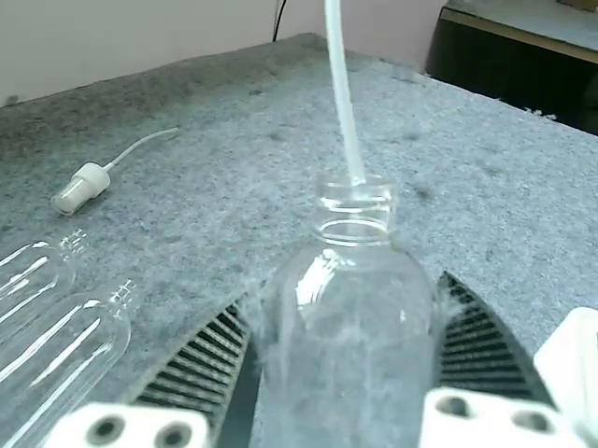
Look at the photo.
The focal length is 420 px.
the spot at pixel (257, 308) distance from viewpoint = 11.7 cm
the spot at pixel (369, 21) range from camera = 82.8 cm
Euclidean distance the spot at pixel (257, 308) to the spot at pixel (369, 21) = 83.8 cm
